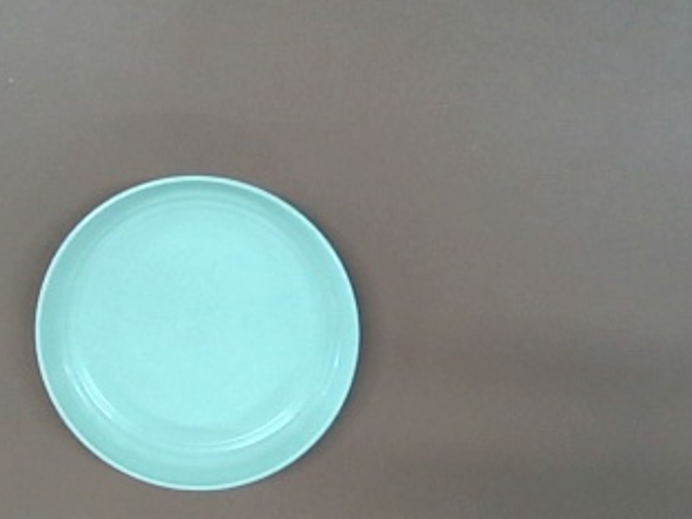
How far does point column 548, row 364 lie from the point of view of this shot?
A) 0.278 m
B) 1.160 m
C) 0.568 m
C) 0.568 m
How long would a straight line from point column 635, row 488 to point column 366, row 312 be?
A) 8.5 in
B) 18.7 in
A) 8.5 in
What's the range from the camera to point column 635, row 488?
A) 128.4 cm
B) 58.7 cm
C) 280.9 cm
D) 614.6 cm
B) 58.7 cm
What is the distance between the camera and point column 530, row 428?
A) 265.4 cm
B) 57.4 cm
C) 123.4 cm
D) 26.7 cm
B) 57.4 cm
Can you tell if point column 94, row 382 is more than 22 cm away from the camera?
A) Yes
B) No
A) Yes
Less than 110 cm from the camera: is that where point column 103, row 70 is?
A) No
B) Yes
B) Yes
